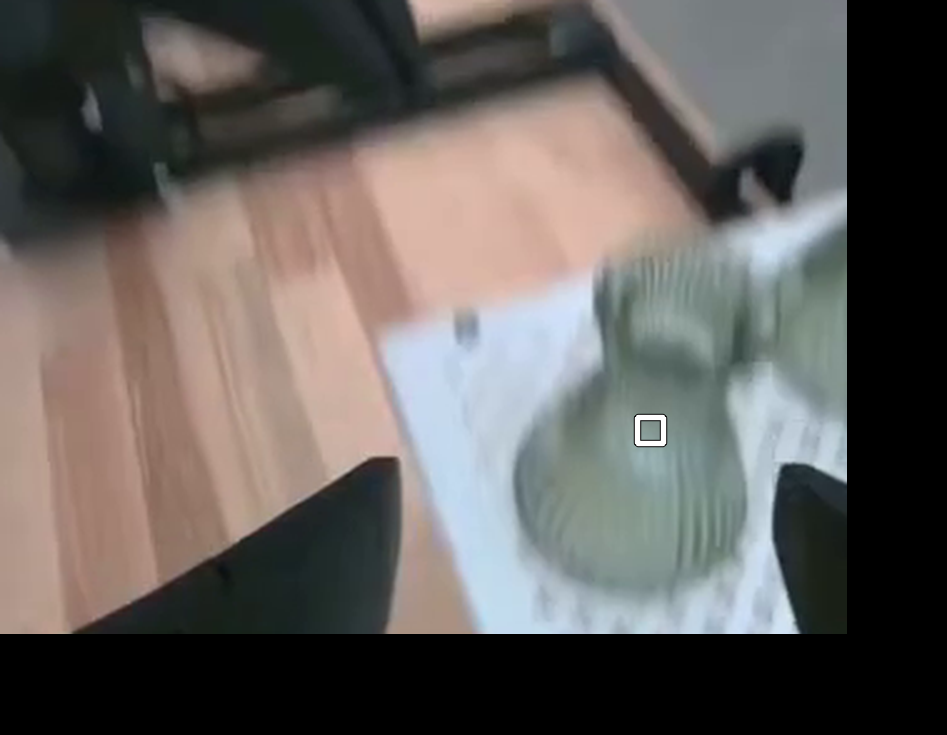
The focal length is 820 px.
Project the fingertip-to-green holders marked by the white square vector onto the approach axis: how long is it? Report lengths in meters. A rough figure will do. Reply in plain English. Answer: About 0.10 meters along the axis.
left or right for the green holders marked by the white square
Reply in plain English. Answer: Going by the photo, right.
